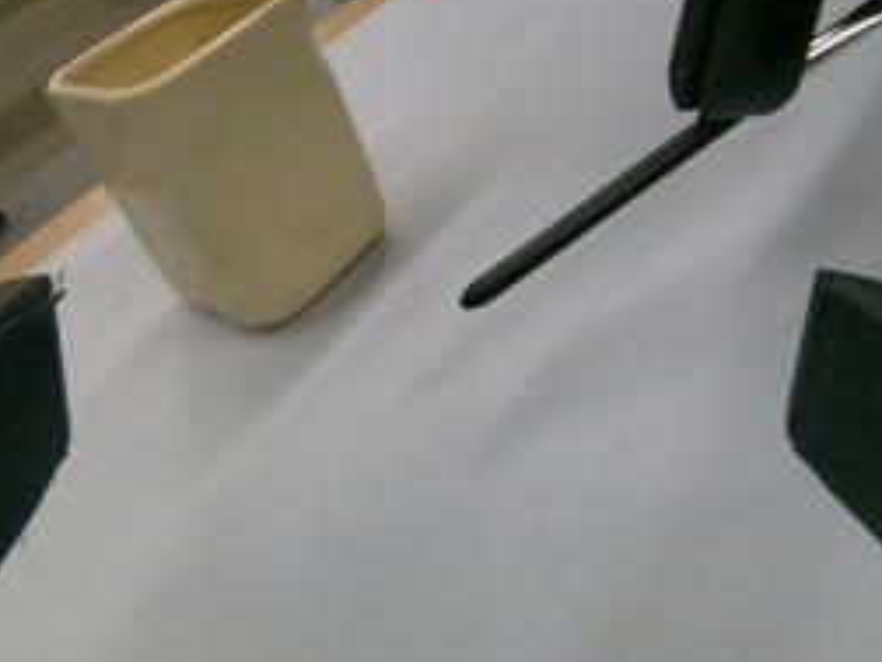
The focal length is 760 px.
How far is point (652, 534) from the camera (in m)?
0.182
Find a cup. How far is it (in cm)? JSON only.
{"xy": [222, 152], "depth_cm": 25.1}
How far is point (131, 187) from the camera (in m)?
0.275
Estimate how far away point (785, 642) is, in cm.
15.5
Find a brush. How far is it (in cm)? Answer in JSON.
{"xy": [631, 176], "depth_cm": 21.0}
